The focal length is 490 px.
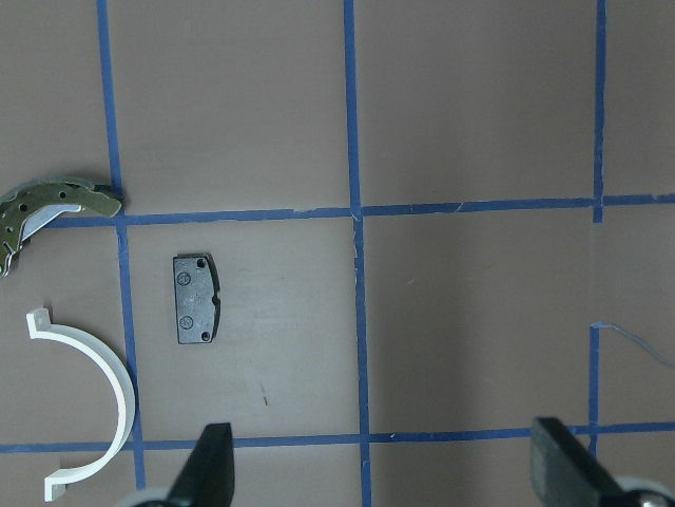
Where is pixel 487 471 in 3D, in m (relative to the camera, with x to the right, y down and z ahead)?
(0.157, 0.230, 0.521)

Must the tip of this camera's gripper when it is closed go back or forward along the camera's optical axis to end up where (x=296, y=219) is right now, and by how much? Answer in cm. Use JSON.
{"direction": "forward", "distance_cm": 33.4}

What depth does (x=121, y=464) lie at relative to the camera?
523mm

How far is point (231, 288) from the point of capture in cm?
50.2

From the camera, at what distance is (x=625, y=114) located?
1.578ft

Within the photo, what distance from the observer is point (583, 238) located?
19.44 inches

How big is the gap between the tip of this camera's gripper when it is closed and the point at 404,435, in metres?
0.39

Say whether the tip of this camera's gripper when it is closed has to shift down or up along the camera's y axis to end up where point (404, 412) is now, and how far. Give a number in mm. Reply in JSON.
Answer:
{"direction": "down", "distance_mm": 108}

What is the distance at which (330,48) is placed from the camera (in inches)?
18.73

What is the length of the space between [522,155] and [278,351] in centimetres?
31.6

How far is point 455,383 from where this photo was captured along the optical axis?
511mm

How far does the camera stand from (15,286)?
0.50 meters

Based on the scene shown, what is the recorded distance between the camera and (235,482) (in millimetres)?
524

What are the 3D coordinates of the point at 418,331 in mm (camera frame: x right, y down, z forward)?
(80, 78, 505)

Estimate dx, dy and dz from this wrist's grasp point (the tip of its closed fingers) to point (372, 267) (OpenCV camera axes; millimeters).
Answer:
(21, -45, 338)

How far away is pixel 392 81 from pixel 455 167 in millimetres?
104

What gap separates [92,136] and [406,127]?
31.2cm

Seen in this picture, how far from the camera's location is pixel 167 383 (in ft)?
1.68

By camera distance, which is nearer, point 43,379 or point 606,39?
point 606,39

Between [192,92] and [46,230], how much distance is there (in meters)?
0.20

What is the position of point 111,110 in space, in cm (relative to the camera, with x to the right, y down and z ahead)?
(-22.7, -14.3, 48.3)

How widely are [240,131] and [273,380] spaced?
25.7 centimetres

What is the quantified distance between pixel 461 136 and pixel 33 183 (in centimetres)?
41.7
